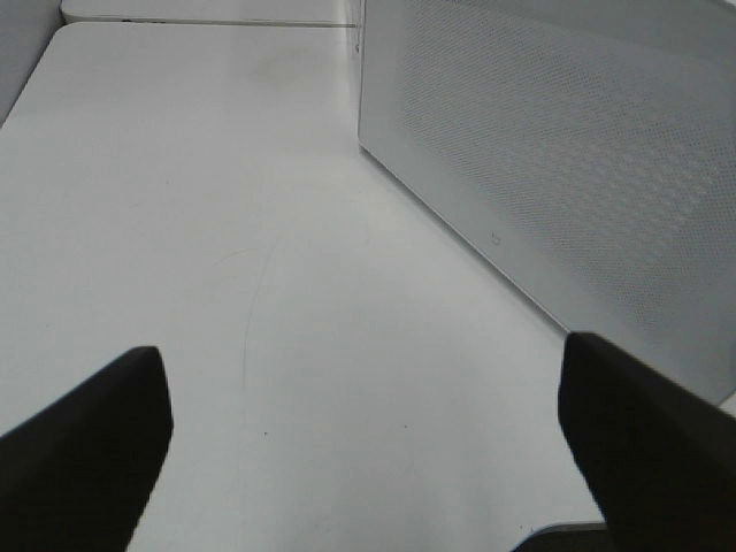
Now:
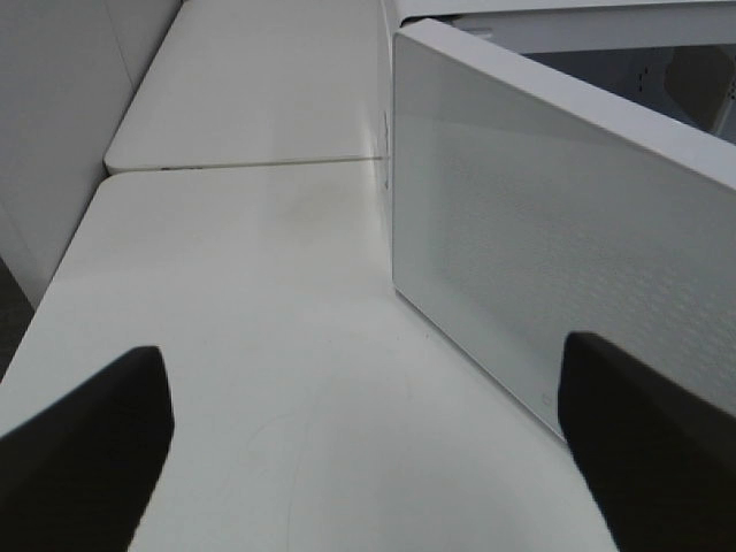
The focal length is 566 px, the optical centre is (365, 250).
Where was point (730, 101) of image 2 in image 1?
out of view
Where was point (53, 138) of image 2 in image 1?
out of view
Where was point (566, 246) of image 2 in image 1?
[528, 70]
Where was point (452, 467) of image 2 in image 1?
[403, 299]
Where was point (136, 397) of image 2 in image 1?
on the gripper
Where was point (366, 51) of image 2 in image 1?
out of view
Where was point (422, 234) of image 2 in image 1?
[389, 79]
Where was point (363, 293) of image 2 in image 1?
[328, 150]
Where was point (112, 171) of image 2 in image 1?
[69, 19]
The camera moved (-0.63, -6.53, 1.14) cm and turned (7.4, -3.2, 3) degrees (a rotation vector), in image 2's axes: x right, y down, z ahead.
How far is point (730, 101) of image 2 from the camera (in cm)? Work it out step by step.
Match in image 1: out of view, so can't triangulate
Depth ≈ 51.7 cm
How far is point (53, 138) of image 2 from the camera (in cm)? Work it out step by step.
Match in image 1: out of view, so can't triangulate
Depth ≈ 60.8 cm
